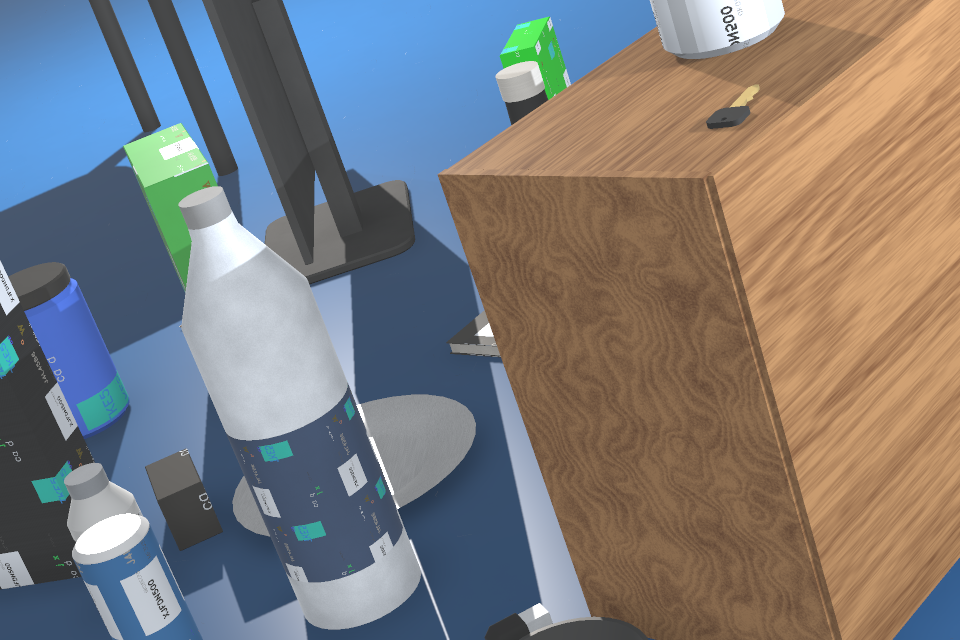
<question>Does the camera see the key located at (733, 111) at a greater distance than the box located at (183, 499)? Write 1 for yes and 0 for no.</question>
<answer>0</answer>
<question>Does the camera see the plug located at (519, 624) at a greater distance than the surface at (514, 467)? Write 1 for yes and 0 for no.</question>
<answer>0</answer>
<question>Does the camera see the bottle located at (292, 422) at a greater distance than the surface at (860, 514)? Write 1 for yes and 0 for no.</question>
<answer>1</answer>
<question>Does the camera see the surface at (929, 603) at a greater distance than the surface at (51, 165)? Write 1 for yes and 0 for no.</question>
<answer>0</answer>
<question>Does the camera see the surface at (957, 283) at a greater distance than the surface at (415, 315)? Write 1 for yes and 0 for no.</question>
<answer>0</answer>
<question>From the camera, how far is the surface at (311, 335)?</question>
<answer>Looks like 1115 millimeters.</answer>
